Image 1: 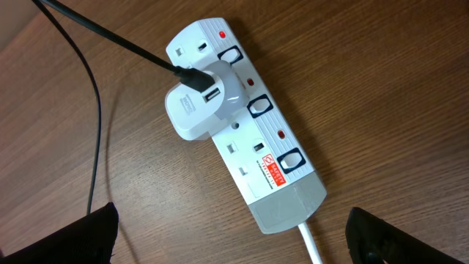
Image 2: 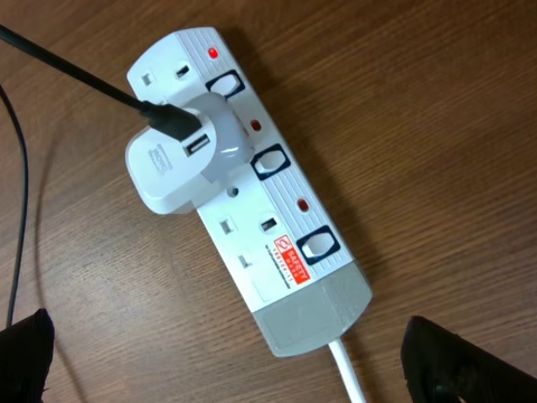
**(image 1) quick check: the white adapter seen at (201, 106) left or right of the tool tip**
left

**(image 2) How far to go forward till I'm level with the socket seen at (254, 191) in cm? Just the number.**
12.2

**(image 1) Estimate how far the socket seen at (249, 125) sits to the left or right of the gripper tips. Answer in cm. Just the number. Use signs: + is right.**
1.5

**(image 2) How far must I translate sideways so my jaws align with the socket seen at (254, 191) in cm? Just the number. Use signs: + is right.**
1.5

